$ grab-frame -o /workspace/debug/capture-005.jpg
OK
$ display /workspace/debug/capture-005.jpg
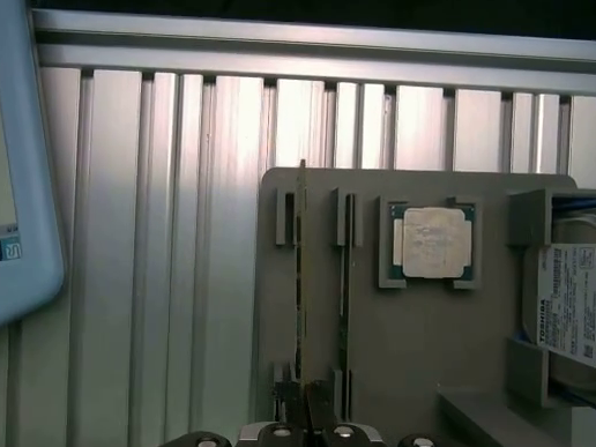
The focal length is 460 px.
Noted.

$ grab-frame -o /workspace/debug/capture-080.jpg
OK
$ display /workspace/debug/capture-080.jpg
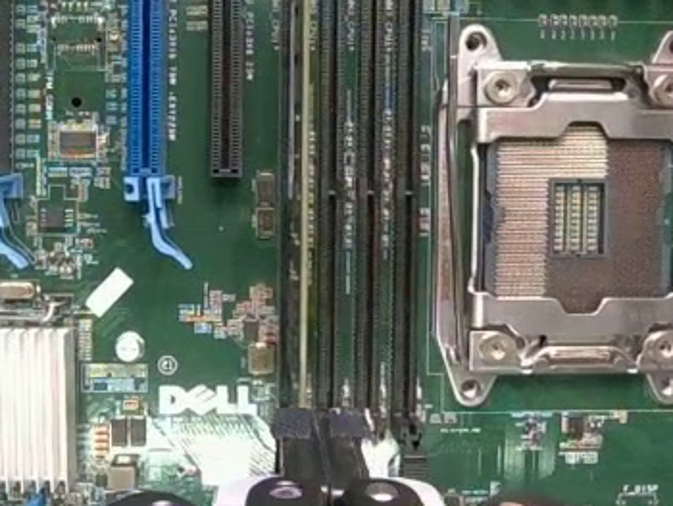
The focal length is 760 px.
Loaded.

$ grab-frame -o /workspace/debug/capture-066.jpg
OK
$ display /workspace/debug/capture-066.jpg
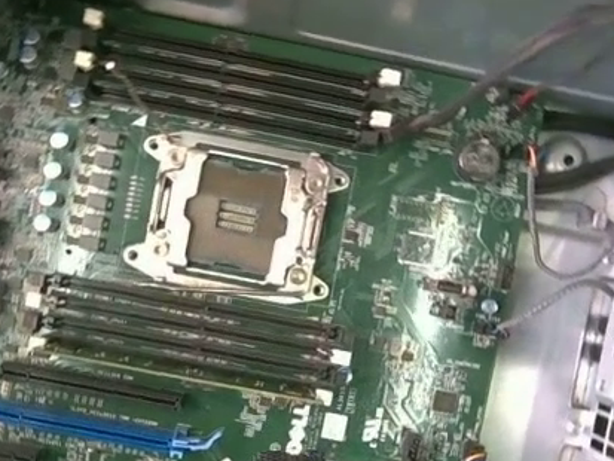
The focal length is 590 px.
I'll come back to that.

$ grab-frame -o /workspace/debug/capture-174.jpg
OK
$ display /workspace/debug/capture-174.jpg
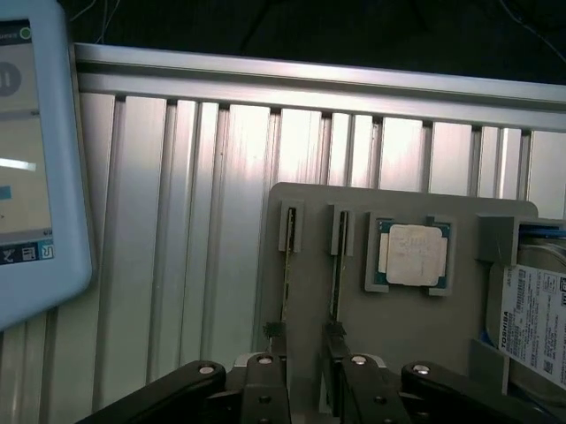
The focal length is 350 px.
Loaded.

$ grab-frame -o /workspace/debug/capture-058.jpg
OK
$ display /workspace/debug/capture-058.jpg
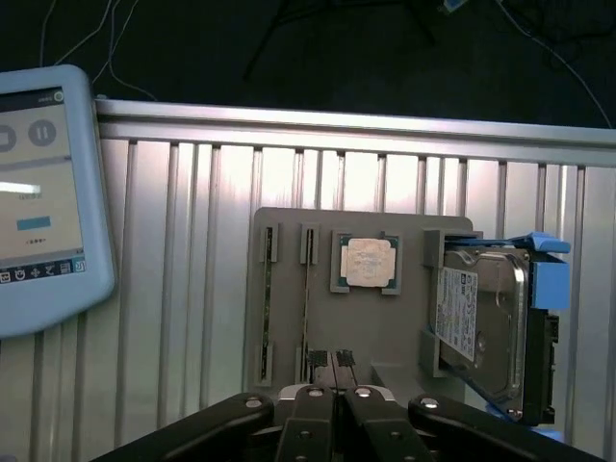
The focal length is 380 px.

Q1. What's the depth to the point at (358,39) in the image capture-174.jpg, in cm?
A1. 107.9

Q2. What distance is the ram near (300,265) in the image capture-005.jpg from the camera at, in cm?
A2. 29.0

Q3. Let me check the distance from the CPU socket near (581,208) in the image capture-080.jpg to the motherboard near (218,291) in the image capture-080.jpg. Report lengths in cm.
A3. 10.1

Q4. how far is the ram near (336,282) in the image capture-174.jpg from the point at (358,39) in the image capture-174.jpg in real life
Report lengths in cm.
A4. 104.4

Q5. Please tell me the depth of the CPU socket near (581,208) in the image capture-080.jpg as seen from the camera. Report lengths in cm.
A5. 21.1

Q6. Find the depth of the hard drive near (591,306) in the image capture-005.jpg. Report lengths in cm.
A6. 23.4

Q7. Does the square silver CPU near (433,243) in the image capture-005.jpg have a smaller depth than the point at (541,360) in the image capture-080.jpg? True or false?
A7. false

